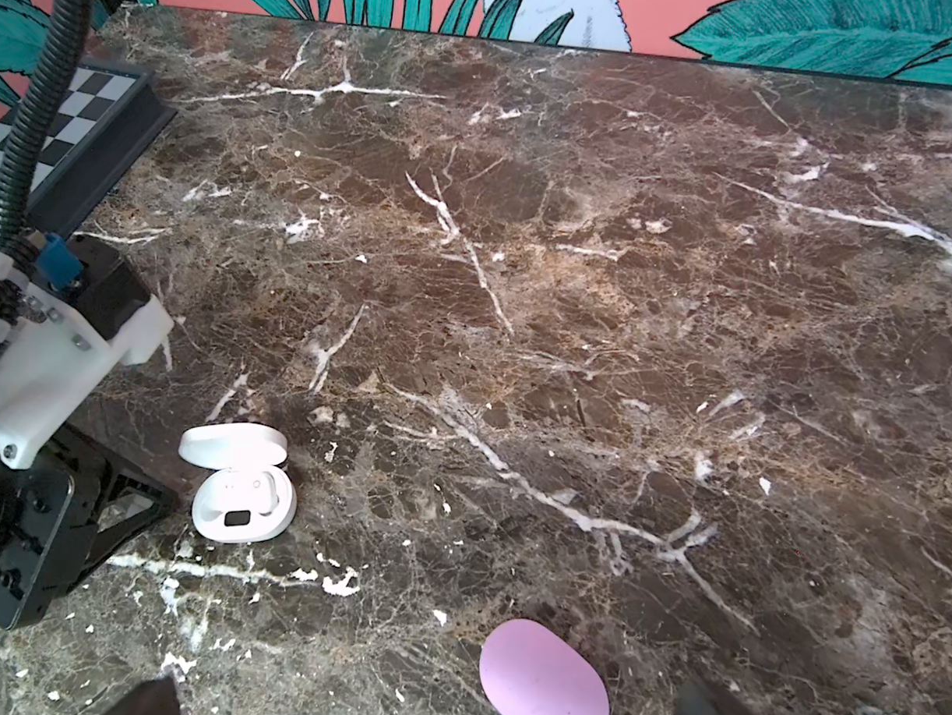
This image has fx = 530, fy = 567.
direction to move the white charging case seen at (248, 497) to reach the lilac case seen at (544, 688), left or right: right
The answer for where the white charging case seen at (248, 497) is vertically in the image relative to the lilac case seen at (544, 688) is up.
